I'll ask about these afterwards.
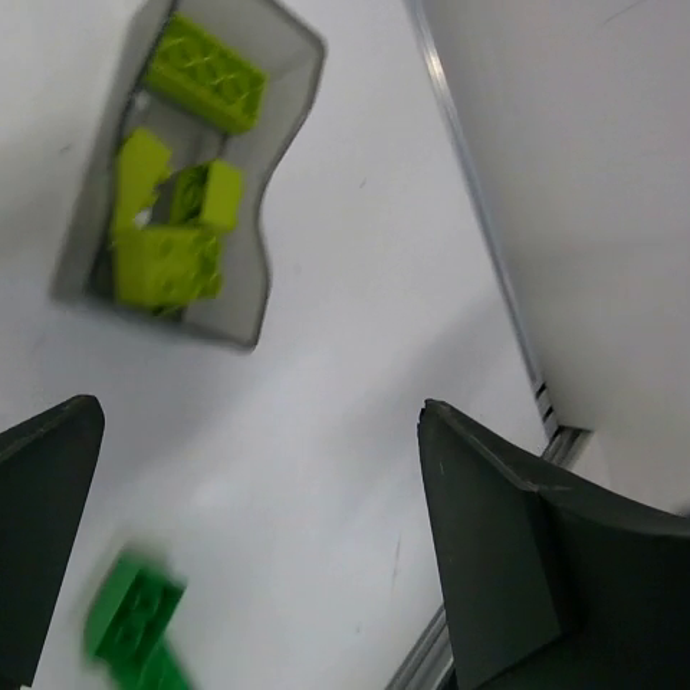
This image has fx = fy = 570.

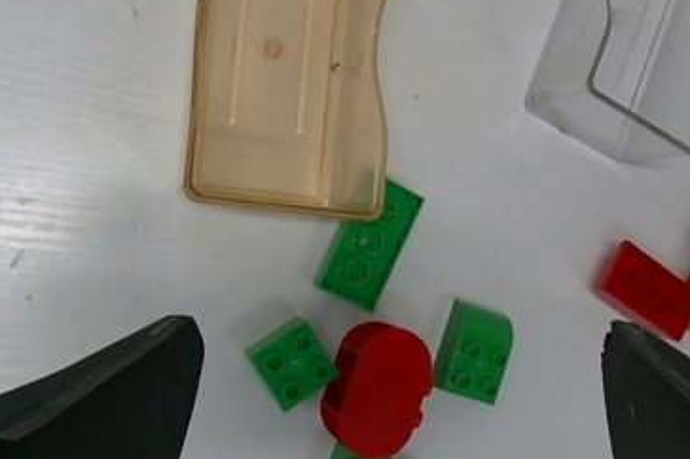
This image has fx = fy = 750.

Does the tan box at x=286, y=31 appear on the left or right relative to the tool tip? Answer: left
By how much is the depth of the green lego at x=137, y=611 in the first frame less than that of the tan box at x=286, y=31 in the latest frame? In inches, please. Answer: 3.7
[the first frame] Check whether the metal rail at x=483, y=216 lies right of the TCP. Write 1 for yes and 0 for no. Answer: 1
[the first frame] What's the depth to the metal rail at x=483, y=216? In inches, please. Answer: 18.9
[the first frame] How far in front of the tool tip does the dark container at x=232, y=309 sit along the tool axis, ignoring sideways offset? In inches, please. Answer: 4.1
